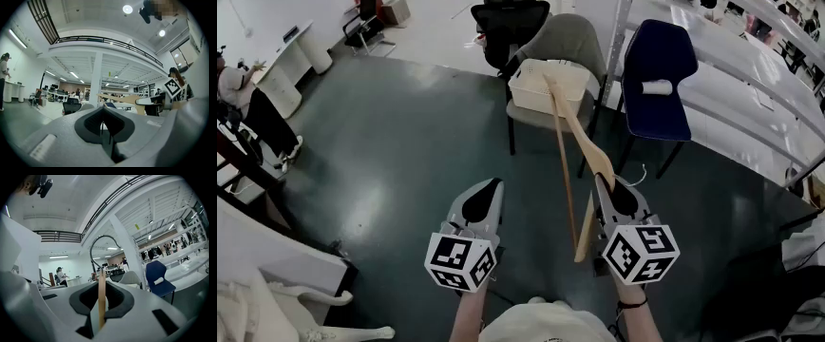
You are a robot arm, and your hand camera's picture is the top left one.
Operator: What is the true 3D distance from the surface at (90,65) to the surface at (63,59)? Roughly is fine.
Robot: The actual distance between the surface at (90,65) and the surface at (63,59) is close to 5 feet.
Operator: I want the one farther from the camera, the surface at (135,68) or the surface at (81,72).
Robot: Of the surface at (135,68) and the surface at (81,72), the one farther from the camera is the surface at (81,72).
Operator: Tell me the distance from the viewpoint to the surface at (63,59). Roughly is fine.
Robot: The range from the camera to the surface at (63,59) is 7 feet.
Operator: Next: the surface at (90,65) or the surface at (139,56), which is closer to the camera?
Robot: Comparing the surface at (90,65) with the surface at (139,56), the nearer to the camera is the surface at (139,56).
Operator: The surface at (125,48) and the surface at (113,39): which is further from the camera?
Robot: Checking the surface at (125,48) against the surface at (113,39), the farther from the camera turns out to be the surface at (113,39).
